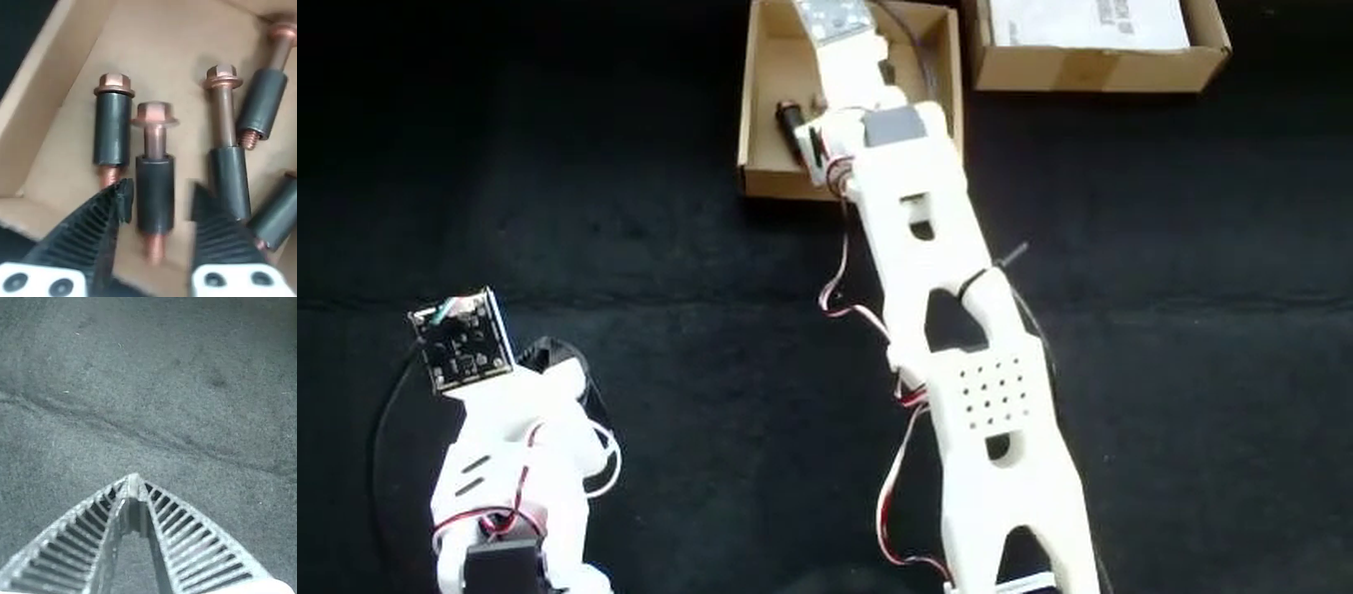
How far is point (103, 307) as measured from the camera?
0.821 ft

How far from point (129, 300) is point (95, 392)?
0.085 metres

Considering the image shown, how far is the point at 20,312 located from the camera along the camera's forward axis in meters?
0.232

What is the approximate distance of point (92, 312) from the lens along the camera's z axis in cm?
24.6

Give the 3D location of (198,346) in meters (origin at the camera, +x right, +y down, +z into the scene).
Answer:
(0.034, -0.068, 0.248)

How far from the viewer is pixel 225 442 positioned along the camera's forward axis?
217 millimetres

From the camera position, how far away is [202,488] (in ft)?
0.659

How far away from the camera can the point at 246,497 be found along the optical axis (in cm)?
20.3

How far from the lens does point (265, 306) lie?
28.2cm

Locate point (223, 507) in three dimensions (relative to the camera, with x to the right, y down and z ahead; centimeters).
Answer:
(4.1, 3.3, 19.8)

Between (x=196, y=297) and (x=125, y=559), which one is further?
(x=196, y=297)

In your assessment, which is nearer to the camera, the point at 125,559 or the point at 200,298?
the point at 125,559

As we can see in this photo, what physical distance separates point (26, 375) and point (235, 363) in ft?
0.443

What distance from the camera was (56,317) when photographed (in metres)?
0.237

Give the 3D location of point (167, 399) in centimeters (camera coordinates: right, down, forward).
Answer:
(1.2, -2.8, 22.3)

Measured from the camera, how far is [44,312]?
237mm

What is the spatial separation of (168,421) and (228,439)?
0.124 ft

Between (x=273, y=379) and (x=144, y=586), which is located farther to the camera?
(x=273, y=379)

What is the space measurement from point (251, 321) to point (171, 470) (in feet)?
0.468

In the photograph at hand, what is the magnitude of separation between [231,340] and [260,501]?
118 millimetres

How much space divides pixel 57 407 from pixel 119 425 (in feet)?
0.117
